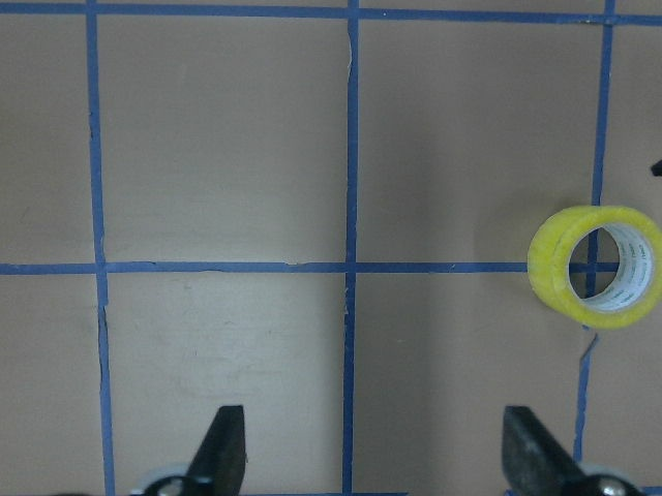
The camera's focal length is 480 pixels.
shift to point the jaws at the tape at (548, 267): 182 millimetres to the right, 10 millimetres up
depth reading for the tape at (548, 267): 438 millimetres
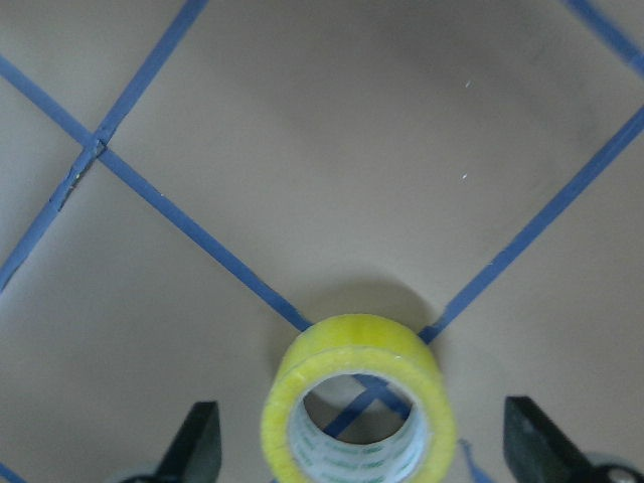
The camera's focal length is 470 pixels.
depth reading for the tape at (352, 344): 262 millimetres
